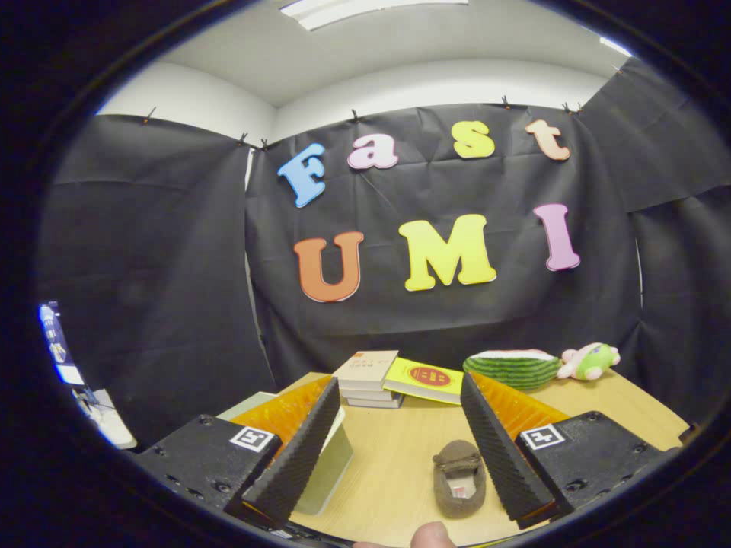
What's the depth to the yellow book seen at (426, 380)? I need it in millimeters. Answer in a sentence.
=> I'd estimate 617 mm.
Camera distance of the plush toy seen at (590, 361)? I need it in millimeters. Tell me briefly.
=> Around 421 mm.
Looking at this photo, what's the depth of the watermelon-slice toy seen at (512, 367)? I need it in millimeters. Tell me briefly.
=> Estimated at 543 mm.
